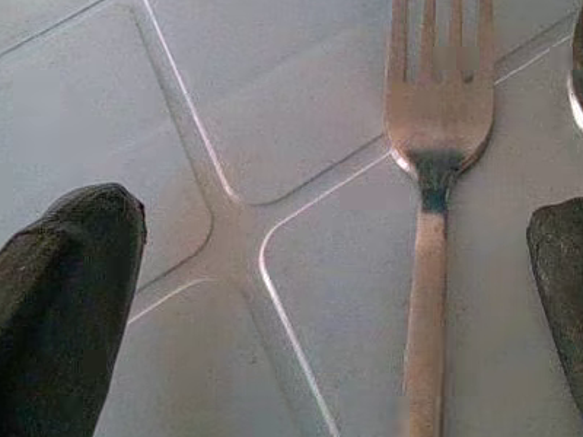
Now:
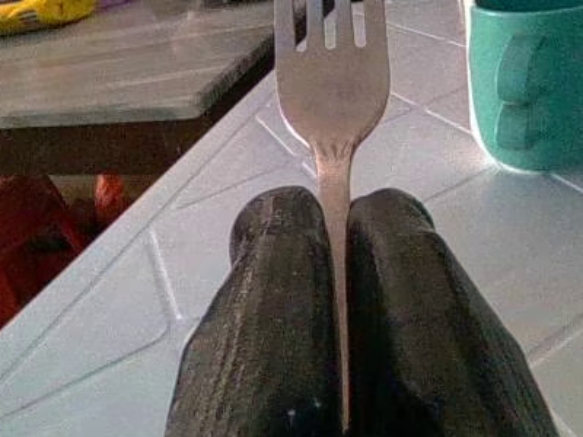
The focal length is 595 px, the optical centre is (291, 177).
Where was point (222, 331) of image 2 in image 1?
on the gripper
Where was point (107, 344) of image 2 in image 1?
out of view
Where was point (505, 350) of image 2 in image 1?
on the gripper
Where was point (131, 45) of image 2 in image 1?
out of view
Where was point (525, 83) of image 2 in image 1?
out of view
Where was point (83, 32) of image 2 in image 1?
out of view
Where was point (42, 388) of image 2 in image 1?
out of view
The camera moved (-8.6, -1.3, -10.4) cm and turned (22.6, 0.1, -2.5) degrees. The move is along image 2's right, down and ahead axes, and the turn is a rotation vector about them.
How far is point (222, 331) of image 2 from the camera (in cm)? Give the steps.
Same point in image 1: it moves with the camera, so can't triangulate
Estimated depth ≈ 6.5 cm
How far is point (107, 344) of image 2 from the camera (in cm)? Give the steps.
Same point in image 1: out of view, so can't triangulate
Estimated depth ≈ 25.9 cm
